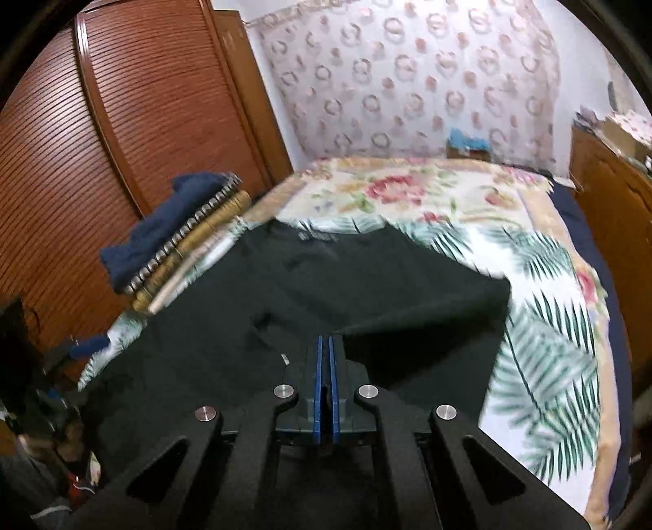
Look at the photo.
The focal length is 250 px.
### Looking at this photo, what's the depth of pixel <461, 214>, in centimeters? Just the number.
72.7

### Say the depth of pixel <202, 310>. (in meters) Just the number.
0.270

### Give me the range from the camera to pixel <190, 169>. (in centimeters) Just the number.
89.4

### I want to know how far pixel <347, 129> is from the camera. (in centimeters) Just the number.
180.6

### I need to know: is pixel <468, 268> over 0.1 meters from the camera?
yep

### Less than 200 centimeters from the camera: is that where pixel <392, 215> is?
yep

